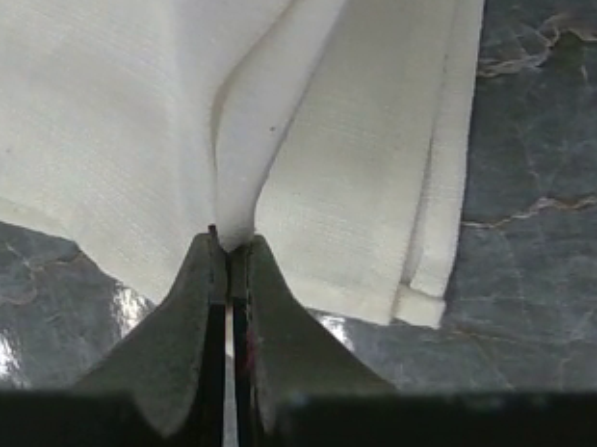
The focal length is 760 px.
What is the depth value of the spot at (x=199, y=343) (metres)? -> The camera is 0.09 m from the spot at (x=199, y=343).
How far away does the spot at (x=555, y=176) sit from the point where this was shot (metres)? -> I'd estimate 0.18 m.
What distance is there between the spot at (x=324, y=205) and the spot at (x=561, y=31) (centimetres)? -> approx 7 cm
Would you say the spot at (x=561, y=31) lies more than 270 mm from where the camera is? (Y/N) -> N.
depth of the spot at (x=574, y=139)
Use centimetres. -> The depth is 17 cm.
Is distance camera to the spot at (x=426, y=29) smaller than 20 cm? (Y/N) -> Y.
